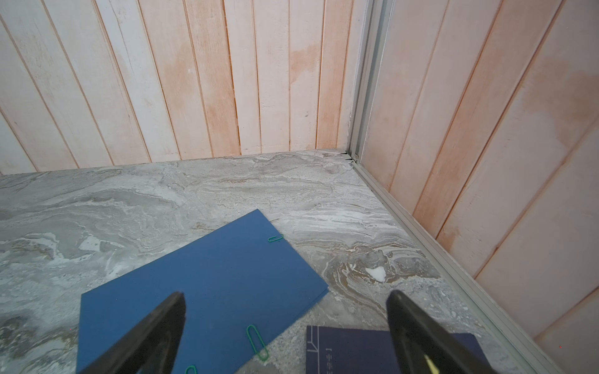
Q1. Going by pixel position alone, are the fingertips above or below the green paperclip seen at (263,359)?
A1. The fingertips appear above the green paperclip seen at (263,359) in the shot.

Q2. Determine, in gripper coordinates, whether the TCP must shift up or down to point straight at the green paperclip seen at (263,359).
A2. You'd move down.

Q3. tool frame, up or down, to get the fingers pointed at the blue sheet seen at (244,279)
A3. It's down in the gripper's frame.

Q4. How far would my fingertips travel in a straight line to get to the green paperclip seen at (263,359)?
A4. 12 cm in a straight line.

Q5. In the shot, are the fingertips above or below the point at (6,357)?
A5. The fingertips appear above the point at (6,357) in the shot.

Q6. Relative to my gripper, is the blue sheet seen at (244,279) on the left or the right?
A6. Left, as far as I can tell.

